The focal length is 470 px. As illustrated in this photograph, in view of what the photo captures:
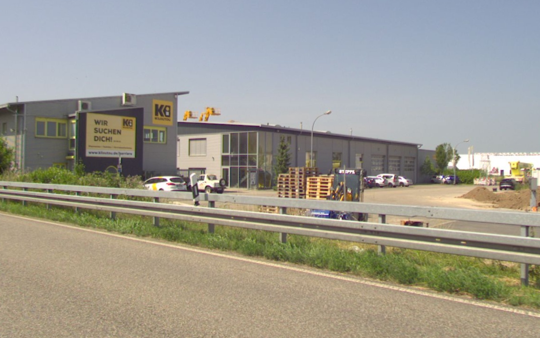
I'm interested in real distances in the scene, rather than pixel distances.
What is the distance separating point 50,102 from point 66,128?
2020 mm

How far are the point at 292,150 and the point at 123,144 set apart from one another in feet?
72.6

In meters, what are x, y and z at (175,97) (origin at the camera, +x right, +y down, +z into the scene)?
(-8.14, -6.01, 40.73)

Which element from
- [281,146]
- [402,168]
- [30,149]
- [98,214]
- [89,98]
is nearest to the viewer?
[98,214]

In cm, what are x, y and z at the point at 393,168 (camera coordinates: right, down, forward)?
(2084, -4, 7901)

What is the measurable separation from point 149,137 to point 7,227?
28350mm

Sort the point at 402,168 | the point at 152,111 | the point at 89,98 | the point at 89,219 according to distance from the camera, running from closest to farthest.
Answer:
1. the point at 89,219
2. the point at 89,98
3. the point at 152,111
4. the point at 402,168

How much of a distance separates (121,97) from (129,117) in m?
1.89

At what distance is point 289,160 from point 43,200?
34.6 metres

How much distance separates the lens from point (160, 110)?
39.7 m

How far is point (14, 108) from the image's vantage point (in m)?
33.1

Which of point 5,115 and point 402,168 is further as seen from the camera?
point 402,168

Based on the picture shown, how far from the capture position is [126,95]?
1455 inches

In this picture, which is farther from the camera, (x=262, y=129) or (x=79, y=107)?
(x=262, y=129)

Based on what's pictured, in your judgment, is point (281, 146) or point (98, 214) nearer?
point (98, 214)

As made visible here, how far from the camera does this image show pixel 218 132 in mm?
52111

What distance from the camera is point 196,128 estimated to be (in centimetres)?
5440

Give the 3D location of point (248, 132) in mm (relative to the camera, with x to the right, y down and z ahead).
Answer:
(-2271, -3757, 49375)

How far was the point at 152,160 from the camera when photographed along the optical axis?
39.3 metres

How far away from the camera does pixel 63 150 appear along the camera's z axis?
33987mm

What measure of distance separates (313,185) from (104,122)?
20.6 m

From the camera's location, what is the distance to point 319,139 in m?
57.8

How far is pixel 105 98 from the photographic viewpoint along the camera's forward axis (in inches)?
1424
